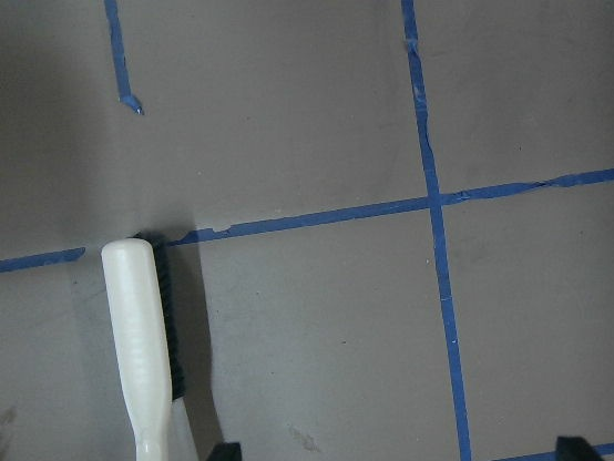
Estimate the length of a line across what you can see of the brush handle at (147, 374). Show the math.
Real size ~ 3.7 cm
Endpoints: (121, 378), (169, 371)
Size in pixels = sqrt((169 - 121)**2 + (378 - 371)**2) = 49 px
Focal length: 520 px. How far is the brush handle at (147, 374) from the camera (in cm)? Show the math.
Depth = focal length * real size / size in pixels = 520 * 3.7 / 49 = 39.3 cm
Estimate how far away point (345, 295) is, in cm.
44.6
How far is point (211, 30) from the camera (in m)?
0.43
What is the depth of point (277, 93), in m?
0.43
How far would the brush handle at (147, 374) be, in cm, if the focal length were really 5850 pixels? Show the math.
Depth = focal length * real size / size in pixels = 5850 * 3.7 / 49 = 441.7 cm
